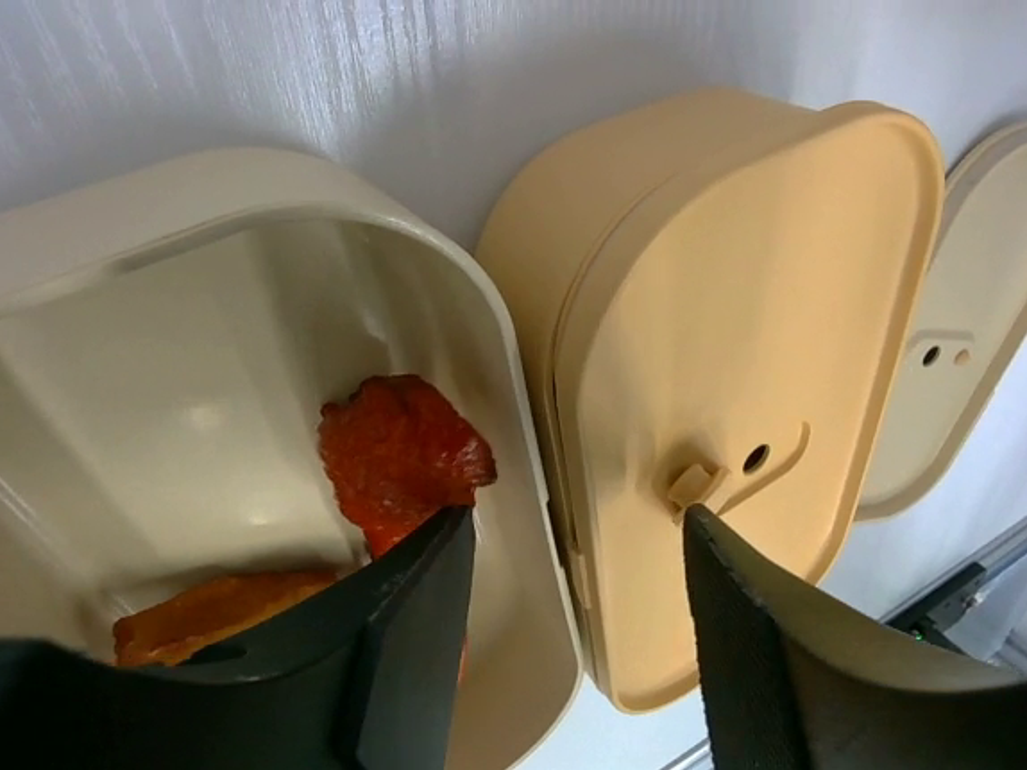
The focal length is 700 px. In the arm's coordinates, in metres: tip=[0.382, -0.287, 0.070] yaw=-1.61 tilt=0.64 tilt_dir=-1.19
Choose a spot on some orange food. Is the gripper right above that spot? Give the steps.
Orange food: pixel (222, 607)
Going straight down, the gripper lands at: (557, 506)
Offset right in the picture ≈ -0.070 m
Offset up in the picture ≈ -0.020 m
Picture right, in the arm's axes = (cos(yaw), sin(yaw)) = (cos(-1.61), sin(-1.61)) = (-0.039, -0.999)
Picture up, in the arm's axes = (-sin(yaw), cos(yaw)) = (0.999, -0.039)
Move = offset right * picture right + offset up * picture up = -0.070 * (-0.039, -0.999) + (-0.020) * (0.999, -0.039) = (-0.017, 0.071) m
Target = tip + move = (0.382, -0.287) + (-0.017, 0.071) = (0.365, -0.216) m
Length of the move = sqrt((-0.017)^2 + 0.071^2) = 0.073 m
Lined up (within 0.02 m)? 0.073 >= 0.02, so no
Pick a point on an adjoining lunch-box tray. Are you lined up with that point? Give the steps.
Adjoining lunch-box tray: pixel (183, 305)
Going straight down, the gripper lands at: (557, 506)
Offset right in the picture ≈ -0.055 m
Offset up in the picture ≈ 0.048 m
Picture right, in the arm's axes = (cos(yaw), sin(yaw)) = (cos(-1.61), sin(-1.61)) = (-0.039, -0.999)
Picture up, in the arm's axes = (-sin(yaw), cos(yaw)) = (0.999, -0.039)
Move = offset right * picture right + offset up * picture up = -0.055 * (-0.039, -0.999) + 0.048 * (0.999, -0.039) = (0.050, 0.053) m
Target = tip + move = (0.382, -0.287) + (0.050, 0.053) = (0.432, -0.234) m
Length of the move = sqrt(0.050^2 + 0.053^2) = 0.073 m
Lined up (within 0.02 m)? 0.073 >= 0.02, so no
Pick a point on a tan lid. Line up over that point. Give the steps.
Tan lid: pixel (1026, 192)
Going straight down, the gripper lands at: (557, 506)
Offset right in the picture ≈ 0.243 m
Offset up in the picture ≈ 0.017 m
Picture right, in the arm's axes = (cos(yaw), sin(yaw)) = (cos(-1.61), sin(-1.61)) = (-0.039, -0.999)
Picture up, in the arm's axes = (-sin(yaw), cos(yaw)) = (0.999, -0.039)
Move = offset right * picture right + offset up * picture up = 0.243 * (-0.039, -0.999) + 0.017 * (0.999, -0.039) = (0.008, -0.243) m
Target = tip + move = (0.382, -0.287) + (0.008, -0.243) = (0.390, -0.530) m
Length of the move = sqrt(0.008^2 + (-0.243)^2) = 0.243 m
Lined up before moving (within 0.02 m)? 0.243 >= 0.02, so no
